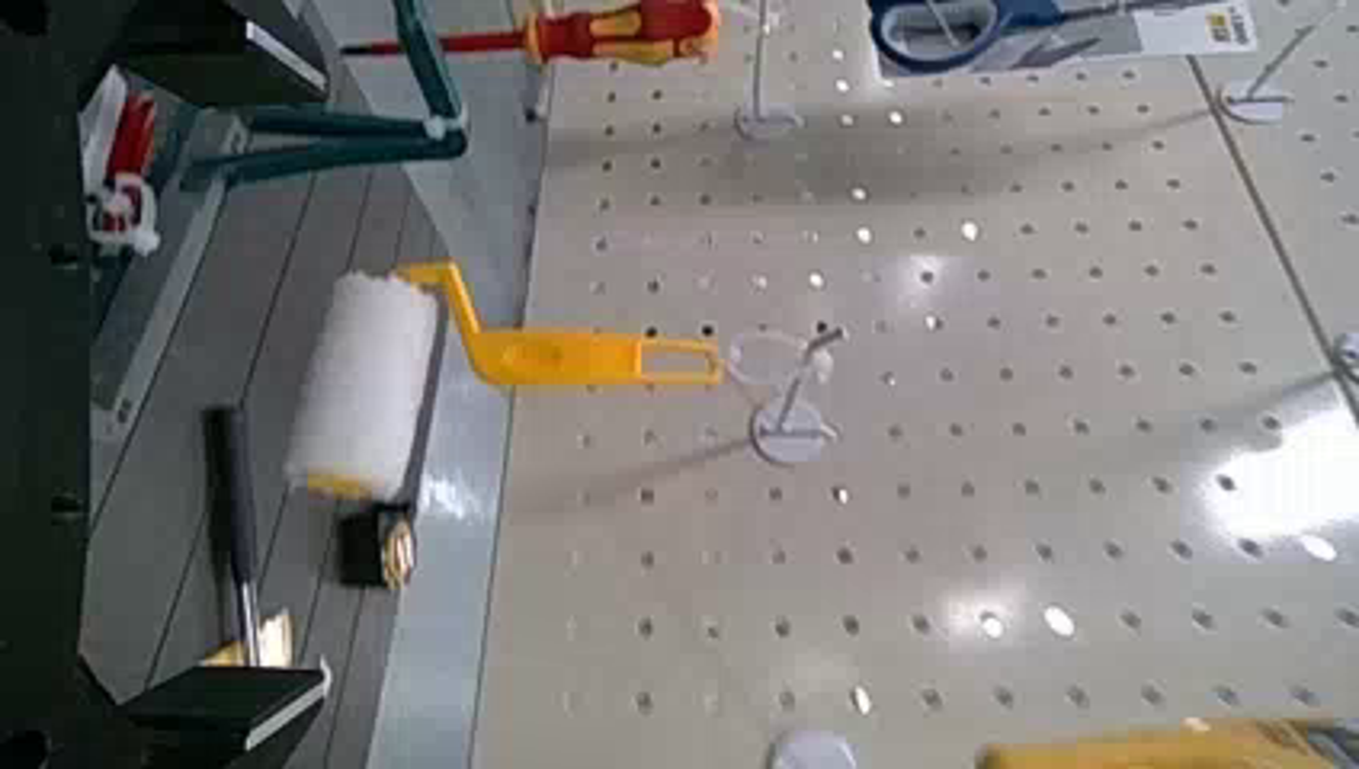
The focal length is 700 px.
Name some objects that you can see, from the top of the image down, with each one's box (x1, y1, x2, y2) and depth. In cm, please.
- white pegboard hook: [1218, 0, 1346, 125], 40.3 cm
- white pegboard hook: [734, 0, 805, 141], 41.9 cm
- green metal frame: [183, 0, 468, 189], 31.3 cm
- red white object: [80, 70, 160, 256], 27.9 cm
- yellow tool: [397, 263, 724, 384], 25.8 cm
- yellow paint roller: [285, 263, 724, 500], 24.8 cm
- white pegboard hook: [750, 327, 846, 465], 32.9 cm
- black handled tool: [205, 407, 260, 666], 51.7 cm
- small black object: [340, 506, 417, 590], 68.7 cm

